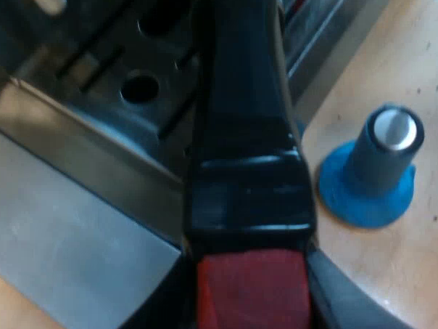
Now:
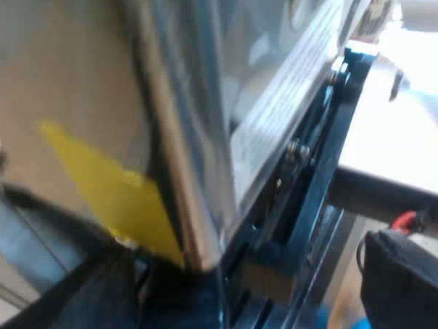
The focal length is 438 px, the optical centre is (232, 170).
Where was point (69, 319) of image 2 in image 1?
on the gripper
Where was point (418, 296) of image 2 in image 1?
on the gripper
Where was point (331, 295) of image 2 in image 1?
[307, 104]
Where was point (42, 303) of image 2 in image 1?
on the gripper
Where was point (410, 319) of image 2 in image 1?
on the gripper
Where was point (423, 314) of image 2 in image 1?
on the gripper
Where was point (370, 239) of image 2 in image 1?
on the gripper
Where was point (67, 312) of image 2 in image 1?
on the gripper
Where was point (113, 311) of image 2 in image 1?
on the gripper
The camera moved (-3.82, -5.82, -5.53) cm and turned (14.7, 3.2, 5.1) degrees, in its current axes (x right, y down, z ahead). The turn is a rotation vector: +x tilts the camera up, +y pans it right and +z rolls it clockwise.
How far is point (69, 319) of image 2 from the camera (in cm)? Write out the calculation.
Match in image 1: it moves with the camera, so can't triangulate
Depth by eye ≈ 8.0 cm
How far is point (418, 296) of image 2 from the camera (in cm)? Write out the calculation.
Match in image 1: it moves with the camera, so can't triangulate
Depth by eye ≈ 8.7 cm
